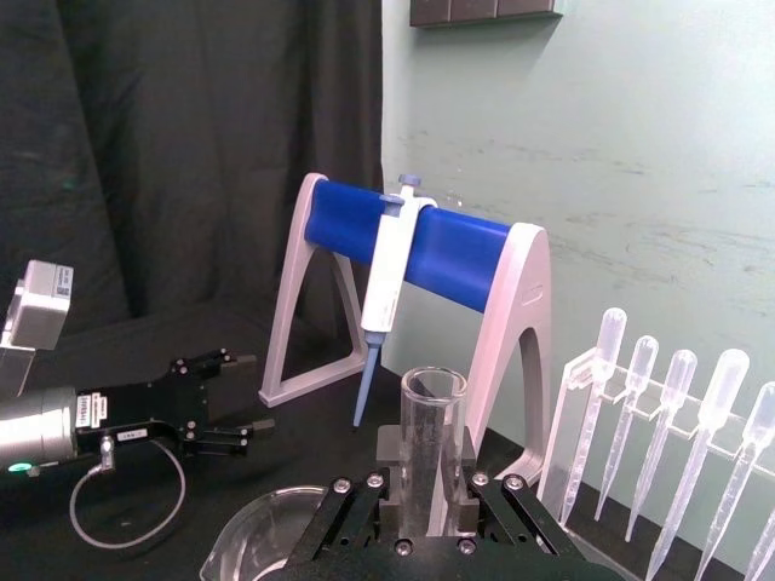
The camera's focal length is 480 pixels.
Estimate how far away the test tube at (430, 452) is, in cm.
13.4
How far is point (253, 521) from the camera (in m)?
0.298
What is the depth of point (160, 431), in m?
0.390
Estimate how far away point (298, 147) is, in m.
0.850
